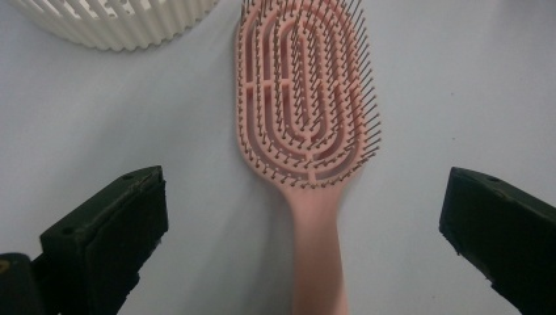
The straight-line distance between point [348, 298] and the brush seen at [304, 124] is 9.3 centimetres.
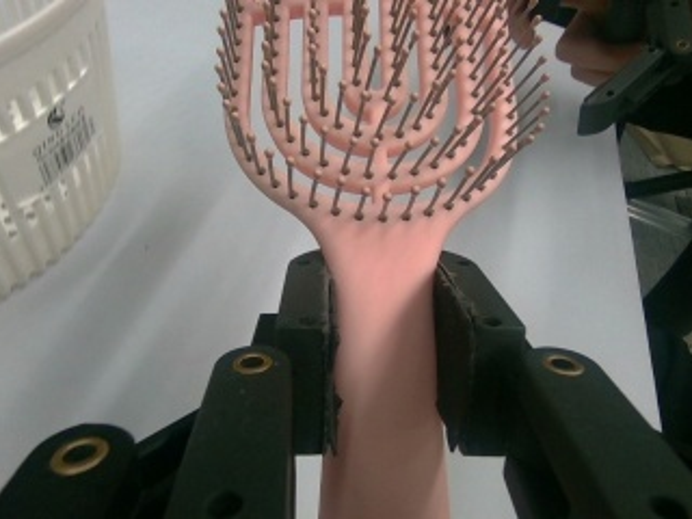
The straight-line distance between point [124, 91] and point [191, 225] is 10.8 centimetres.
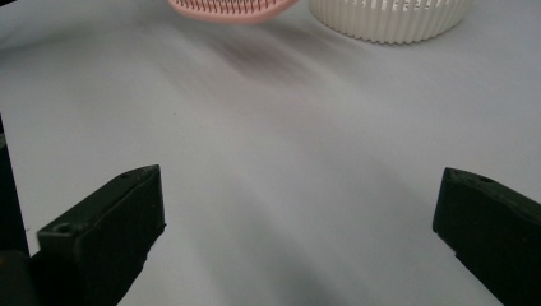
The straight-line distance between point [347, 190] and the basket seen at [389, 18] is 14.5 centimetres.
